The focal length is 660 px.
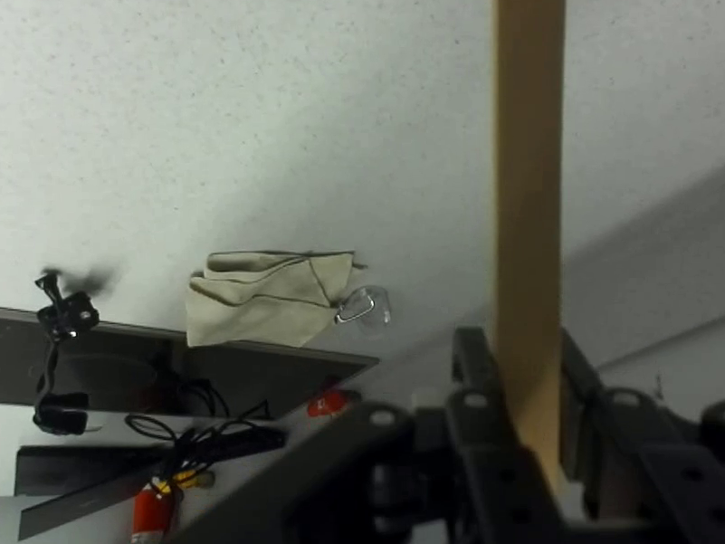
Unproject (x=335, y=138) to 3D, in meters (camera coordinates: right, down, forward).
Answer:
(-0.019, -0.092, 0.464)

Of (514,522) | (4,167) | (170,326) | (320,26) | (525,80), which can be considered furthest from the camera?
(170,326)

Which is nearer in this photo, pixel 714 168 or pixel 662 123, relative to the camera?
pixel 662 123

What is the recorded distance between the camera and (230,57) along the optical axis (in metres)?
0.394

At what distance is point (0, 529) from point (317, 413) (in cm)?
85.3

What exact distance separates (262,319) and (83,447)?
0.627 meters

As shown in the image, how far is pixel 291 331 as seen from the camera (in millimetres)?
696

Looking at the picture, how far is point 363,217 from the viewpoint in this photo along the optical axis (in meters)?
0.554

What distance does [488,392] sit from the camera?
129 millimetres

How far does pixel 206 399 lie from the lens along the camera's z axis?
935mm

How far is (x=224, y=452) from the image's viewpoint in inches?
43.79

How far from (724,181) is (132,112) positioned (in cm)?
45.4

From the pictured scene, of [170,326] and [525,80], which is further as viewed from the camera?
[170,326]

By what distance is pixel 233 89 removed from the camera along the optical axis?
416 millimetres

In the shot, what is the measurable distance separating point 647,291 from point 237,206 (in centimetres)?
36.7

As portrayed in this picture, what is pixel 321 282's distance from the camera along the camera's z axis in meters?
0.630

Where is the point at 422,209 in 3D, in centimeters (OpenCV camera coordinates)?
(5.0, -5.2, 55.0)

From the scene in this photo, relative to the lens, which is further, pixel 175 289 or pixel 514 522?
pixel 175 289

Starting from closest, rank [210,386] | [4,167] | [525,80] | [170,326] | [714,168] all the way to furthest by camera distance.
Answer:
[525,80], [4,167], [714,168], [170,326], [210,386]

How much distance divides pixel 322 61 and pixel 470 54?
0.090 metres

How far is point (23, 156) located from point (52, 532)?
1.259 metres

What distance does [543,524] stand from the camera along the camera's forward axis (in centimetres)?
8.6

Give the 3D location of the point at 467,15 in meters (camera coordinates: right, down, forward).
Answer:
(0.060, -0.146, 0.379)
